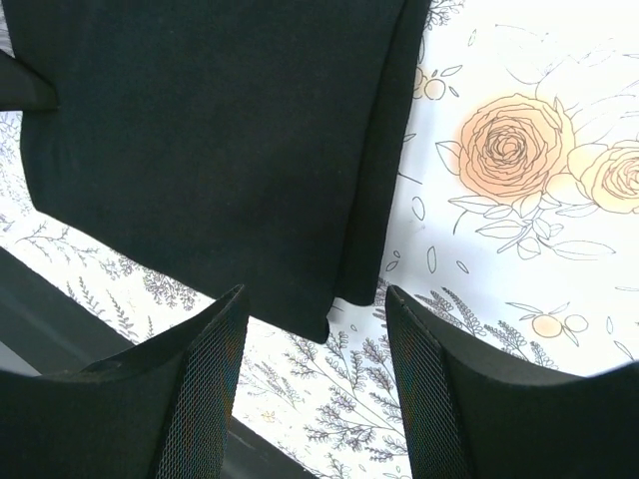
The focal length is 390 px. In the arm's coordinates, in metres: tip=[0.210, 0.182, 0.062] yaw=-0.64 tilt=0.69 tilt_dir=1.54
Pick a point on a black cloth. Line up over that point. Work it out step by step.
Black cloth: at (218, 140)
Where the gripper would land: (360, 254)
Offset right in the image: about -0.073 m
Offset up in the image: about 0.053 m
Image right, in the arm's axes = (cos(yaw), sin(yaw)) = (cos(-0.64), sin(-0.64)) = (0.802, -0.597)
Image up, in the arm's axes = (-sin(yaw), cos(yaw)) = (0.597, 0.802)
Move = offset right * image right + offset up * image up = -0.073 * (0.802, -0.597) + 0.053 * (0.597, 0.802) = (-0.027, 0.086) m
Goal = tip + move = (0.210, 0.182) + (-0.027, 0.086) = (0.183, 0.268) m
Length of the move = sqrt((-0.027)^2 + 0.086^2) = 0.090 m
Lined up before moving (within 0.02 m)? 0.090 >= 0.02, so no
